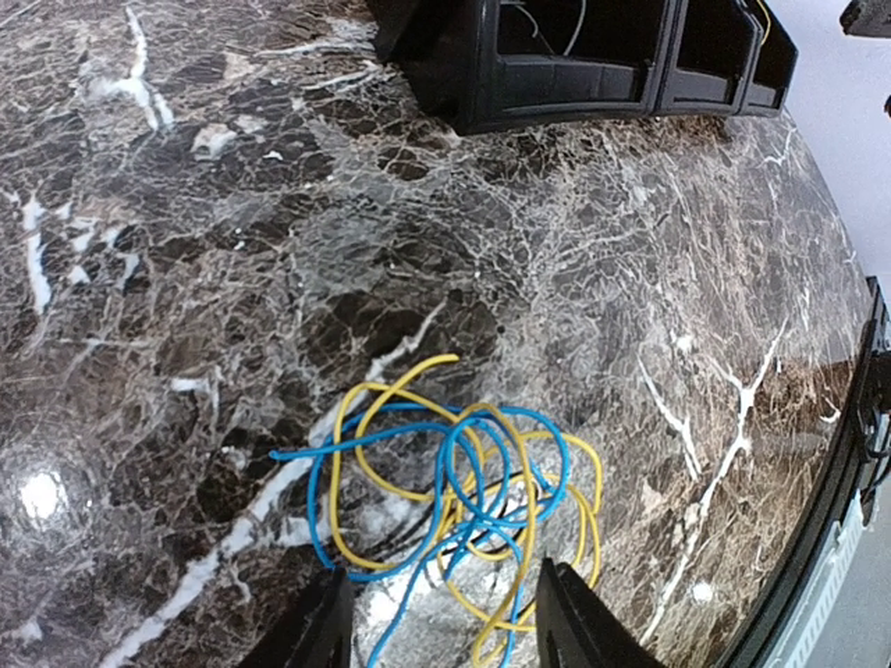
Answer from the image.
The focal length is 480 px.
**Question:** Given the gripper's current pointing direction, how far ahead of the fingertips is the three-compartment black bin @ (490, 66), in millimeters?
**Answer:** 97 mm

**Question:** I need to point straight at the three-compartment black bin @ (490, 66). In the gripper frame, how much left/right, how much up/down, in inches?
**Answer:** 0.6 in to the right and 4.4 in up

